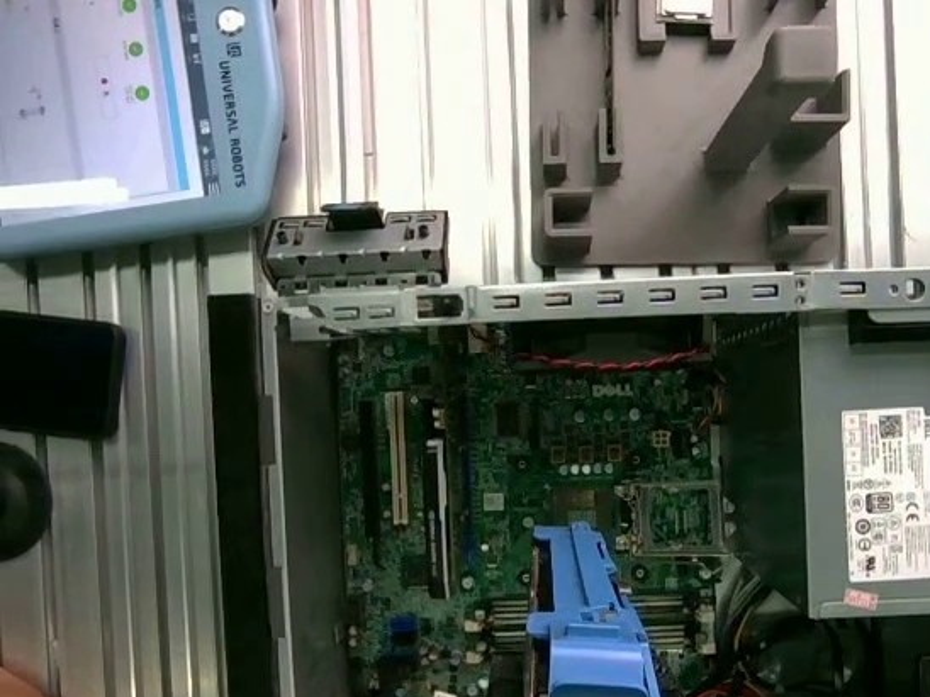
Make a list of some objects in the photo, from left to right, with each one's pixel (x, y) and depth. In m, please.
- black round object: [26, 496], 0.454 m
- black smartphone: [60, 377], 0.447 m
- robot teach pendant tablet: [123, 121], 0.429 m
- black plastic bracket: [554, 136], 0.438 m
- black plastic bracket: [567, 231], 0.412 m
- black plastic bracket: [608, 131], 0.434 m
- black plastic bracket: [654, 29], 0.436 m
- black plastic bracket: [798, 65], 0.310 m
- black plastic bracket: [798, 217], 0.433 m
- black plastic bracket: [817, 121], 0.410 m

